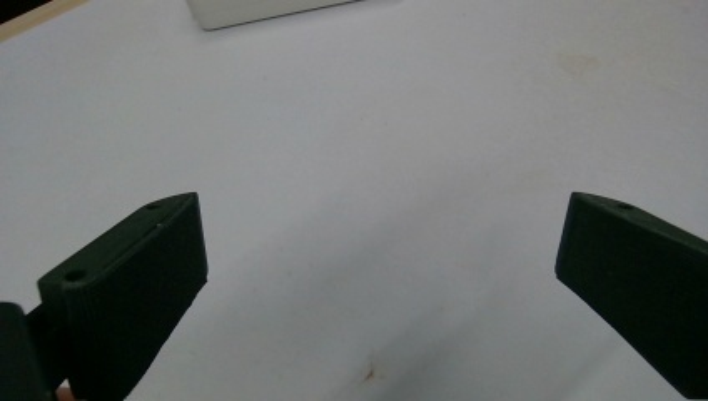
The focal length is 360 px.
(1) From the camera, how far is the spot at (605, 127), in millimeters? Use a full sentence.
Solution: The spot at (605, 127) sits 186 millimeters from the camera.
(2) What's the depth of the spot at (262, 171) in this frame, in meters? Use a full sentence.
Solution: The spot at (262, 171) appears at a camera distance of 0.20 meters.
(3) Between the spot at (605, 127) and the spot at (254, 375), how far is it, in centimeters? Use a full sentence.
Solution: The segment joining the spot at (254, 375) and the spot at (605, 127) has a length of 21 centimeters.
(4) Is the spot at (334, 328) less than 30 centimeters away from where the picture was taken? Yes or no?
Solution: Yes.
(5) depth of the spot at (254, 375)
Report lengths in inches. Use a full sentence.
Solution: The z-distance from the camera to the spot at (254, 375) is 6 inches.
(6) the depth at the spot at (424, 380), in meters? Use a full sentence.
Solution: The spot at (424, 380) is at a depth of 0.14 meters.
